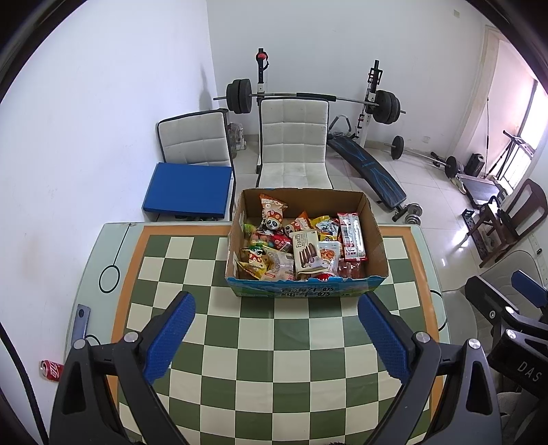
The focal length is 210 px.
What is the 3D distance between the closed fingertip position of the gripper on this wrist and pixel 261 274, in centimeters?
34.9

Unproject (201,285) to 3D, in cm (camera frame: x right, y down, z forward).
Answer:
(-18.8, 13.6, 50.4)

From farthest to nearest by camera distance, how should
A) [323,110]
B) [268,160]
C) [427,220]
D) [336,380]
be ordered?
[427,220]
[268,160]
[323,110]
[336,380]

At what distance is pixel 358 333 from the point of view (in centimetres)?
42.3

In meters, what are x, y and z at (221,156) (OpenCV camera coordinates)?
(-0.294, -0.419, 1.084)

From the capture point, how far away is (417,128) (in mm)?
1863

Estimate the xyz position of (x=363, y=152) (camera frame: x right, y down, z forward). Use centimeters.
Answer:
(84.1, -75.9, 177.0)

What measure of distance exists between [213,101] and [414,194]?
220.5 cm

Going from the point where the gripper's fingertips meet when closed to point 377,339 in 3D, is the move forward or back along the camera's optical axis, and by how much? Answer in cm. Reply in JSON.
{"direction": "back", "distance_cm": 4.7}

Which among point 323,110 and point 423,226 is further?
point 423,226

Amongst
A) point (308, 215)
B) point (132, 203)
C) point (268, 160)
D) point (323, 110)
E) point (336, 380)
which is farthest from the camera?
point (268, 160)

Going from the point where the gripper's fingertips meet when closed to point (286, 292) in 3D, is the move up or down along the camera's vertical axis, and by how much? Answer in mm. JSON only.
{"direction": "down", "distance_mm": 94}

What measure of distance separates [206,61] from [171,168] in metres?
1.231

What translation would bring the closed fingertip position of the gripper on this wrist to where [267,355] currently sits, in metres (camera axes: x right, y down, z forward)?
(-0.016, 0.236, 0.275)

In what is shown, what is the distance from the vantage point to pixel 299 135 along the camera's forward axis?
1.141 m

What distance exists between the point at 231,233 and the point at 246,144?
2000mm

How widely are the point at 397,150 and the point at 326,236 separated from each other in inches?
84.74

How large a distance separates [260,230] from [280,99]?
2.815ft

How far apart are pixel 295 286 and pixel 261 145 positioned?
1.022 meters

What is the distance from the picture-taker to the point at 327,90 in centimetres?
166.0

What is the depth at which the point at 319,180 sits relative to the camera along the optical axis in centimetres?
118.1

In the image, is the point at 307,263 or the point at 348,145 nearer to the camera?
the point at 307,263

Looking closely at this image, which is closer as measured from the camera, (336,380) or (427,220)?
(336,380)

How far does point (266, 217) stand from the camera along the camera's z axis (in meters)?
0.528

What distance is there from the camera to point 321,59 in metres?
1.409

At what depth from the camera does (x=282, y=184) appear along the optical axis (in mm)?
1160

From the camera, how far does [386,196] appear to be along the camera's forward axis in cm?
155.1
